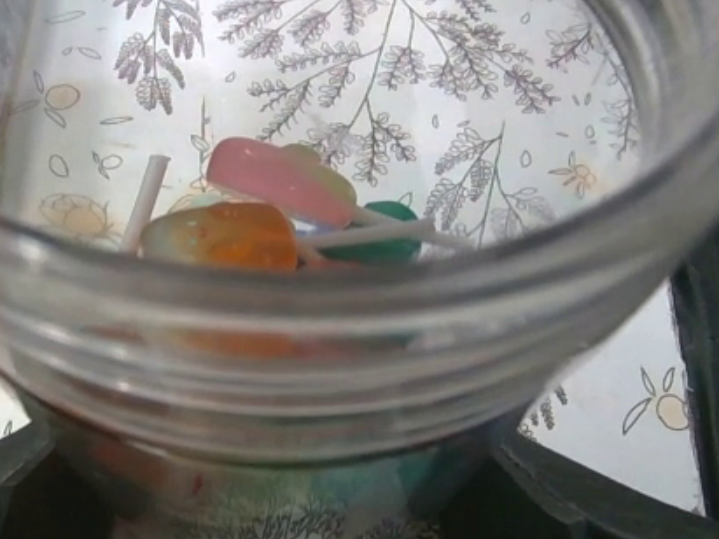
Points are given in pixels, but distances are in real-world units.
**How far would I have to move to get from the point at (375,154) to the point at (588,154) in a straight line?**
0.060m

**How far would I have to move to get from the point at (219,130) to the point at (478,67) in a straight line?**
0.081m

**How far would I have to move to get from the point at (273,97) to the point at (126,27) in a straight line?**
0.053m

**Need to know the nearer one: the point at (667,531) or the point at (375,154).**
the point at (667,531)

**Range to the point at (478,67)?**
0.215m

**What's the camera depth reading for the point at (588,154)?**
0.202m

